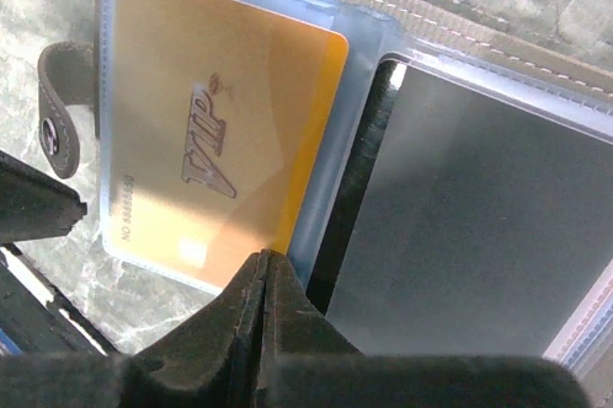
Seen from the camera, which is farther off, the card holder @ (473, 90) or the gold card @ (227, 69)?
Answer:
My answer is the gold card.
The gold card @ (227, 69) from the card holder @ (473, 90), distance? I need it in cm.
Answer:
I get 5.4 centimeters.
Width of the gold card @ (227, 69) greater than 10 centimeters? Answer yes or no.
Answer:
No
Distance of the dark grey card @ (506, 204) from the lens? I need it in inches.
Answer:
Maybe 4.2 inches.
